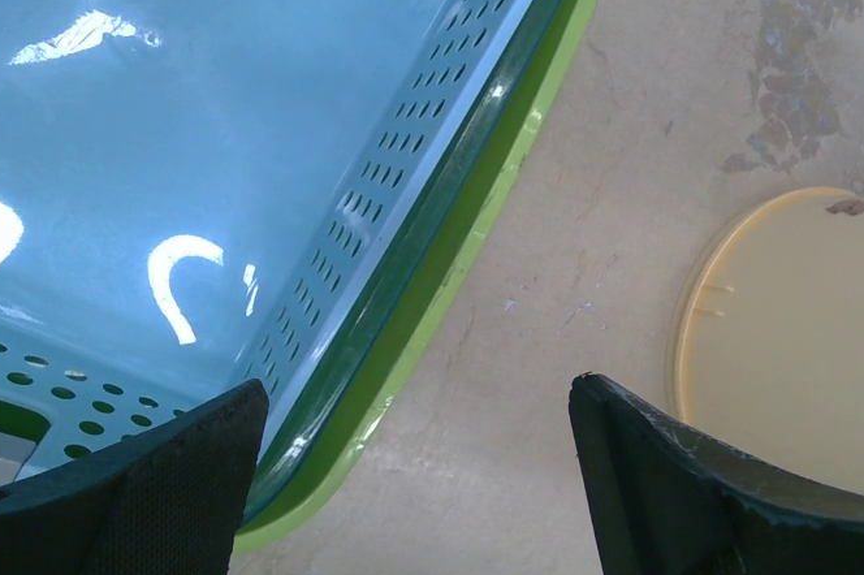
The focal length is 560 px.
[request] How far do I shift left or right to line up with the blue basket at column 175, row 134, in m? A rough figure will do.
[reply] My estimate is 0.13 m left.
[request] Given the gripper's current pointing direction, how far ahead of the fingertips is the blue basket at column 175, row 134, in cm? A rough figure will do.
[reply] 15 cm or so.
